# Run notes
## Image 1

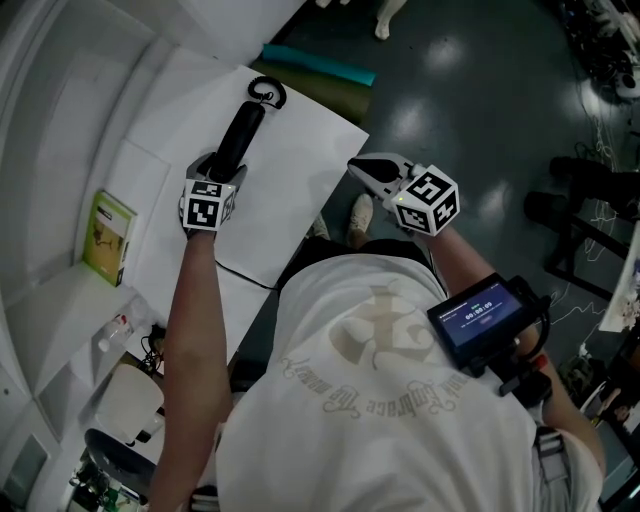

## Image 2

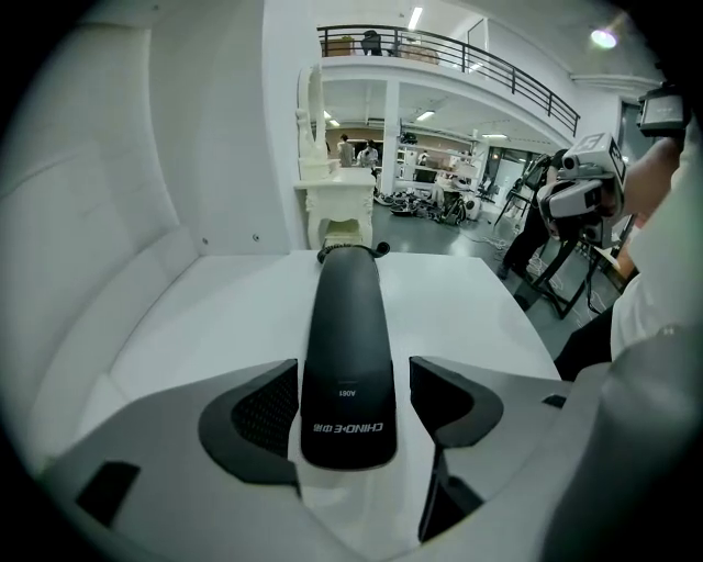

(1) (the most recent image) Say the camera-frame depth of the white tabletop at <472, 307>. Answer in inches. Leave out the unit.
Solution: 7.5
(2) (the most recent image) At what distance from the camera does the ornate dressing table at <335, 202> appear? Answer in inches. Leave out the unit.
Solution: 34.4
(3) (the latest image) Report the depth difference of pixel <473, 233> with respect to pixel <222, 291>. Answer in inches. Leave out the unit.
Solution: 73.6
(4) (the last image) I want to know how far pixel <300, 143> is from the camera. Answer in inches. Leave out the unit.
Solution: 30.0
